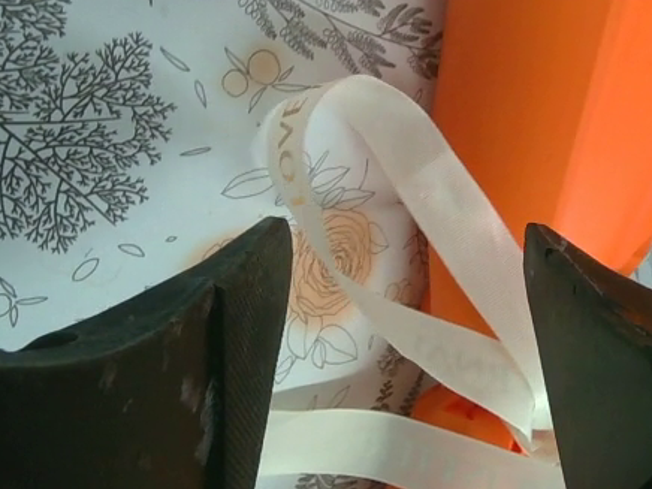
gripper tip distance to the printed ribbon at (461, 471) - 0.117 meters.
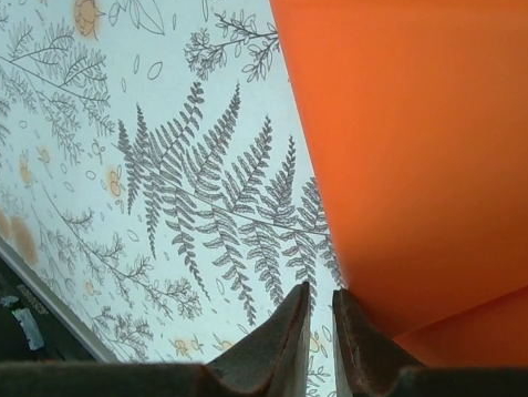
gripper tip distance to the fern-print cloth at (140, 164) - 0.125 meters.
